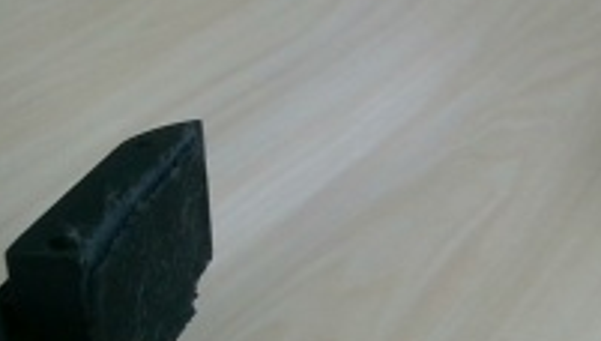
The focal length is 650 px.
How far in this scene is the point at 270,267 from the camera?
29.5cm

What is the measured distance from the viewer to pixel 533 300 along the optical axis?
297 mm

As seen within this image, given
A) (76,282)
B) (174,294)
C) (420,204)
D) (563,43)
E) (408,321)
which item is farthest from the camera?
(563,43)

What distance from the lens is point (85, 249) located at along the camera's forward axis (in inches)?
2.66

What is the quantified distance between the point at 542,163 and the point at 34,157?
0.248m

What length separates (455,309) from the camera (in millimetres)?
292

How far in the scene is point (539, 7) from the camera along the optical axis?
38.8cm

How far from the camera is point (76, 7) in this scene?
353 mm

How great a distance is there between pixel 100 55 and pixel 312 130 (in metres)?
0.113

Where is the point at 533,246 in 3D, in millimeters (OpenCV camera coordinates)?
(115, 38, 310)

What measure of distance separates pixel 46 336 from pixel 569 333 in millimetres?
273

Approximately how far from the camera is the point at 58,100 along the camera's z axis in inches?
12.83

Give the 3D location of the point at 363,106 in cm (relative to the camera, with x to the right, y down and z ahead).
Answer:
(3.4, -3.4, 34.0)

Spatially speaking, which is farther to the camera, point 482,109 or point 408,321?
point 482,109

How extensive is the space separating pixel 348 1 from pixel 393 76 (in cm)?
5.7

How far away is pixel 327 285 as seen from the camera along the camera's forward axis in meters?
0.293

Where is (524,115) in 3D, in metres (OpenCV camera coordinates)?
(0.125, -0.030, 0.347)

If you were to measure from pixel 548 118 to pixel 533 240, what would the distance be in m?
0.077

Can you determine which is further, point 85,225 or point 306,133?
point 306,133

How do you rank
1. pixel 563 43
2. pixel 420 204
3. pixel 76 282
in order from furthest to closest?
pixel 563 43 > pixel 420 204 > pixel 76 282

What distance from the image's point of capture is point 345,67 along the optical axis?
351 millimetres

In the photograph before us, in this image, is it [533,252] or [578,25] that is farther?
[578,25]

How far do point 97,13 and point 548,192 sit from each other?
10.01 inches
